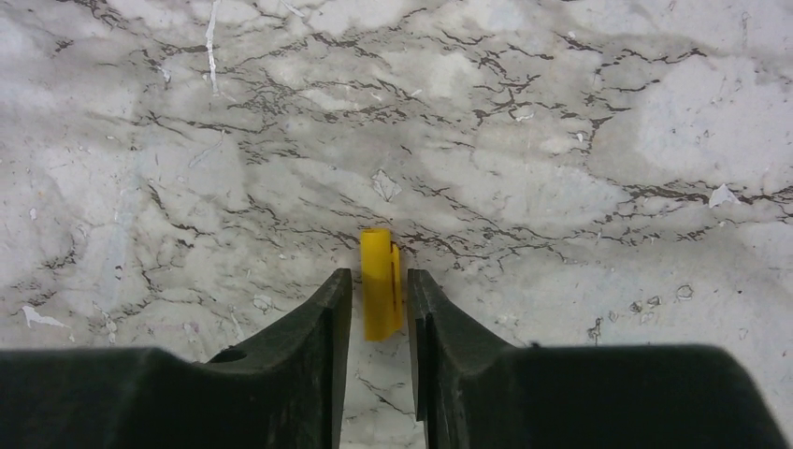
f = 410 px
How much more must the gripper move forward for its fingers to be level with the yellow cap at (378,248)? Projected onto the approach axis, the distance from the fingertips to the yellow cap at (378,248) comes to 0.8 centimetres.
